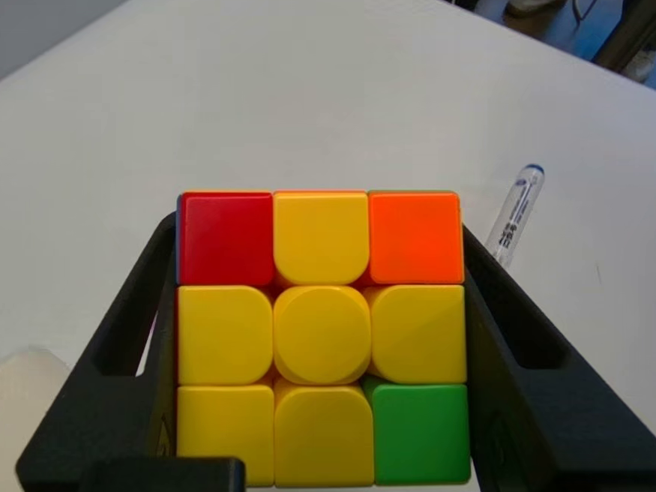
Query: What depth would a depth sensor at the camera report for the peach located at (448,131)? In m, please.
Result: I don't see a peach.
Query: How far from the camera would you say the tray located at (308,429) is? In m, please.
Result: I can't tell, because I don't see any tray.
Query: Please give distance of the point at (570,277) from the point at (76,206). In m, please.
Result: roughly 0.305 m
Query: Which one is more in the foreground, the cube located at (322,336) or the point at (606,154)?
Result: the cube located at (322,336)
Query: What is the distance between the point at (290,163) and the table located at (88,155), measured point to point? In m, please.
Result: roughly 0.136 m
